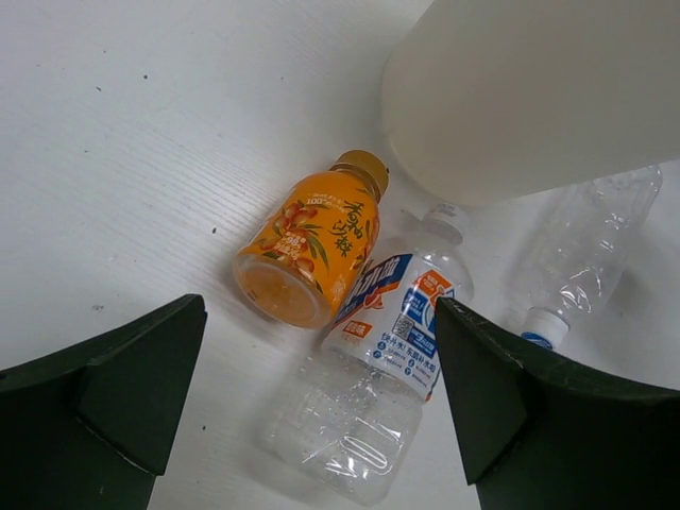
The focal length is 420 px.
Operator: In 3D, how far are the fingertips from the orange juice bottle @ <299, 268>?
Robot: Around 5.8 centimeters.
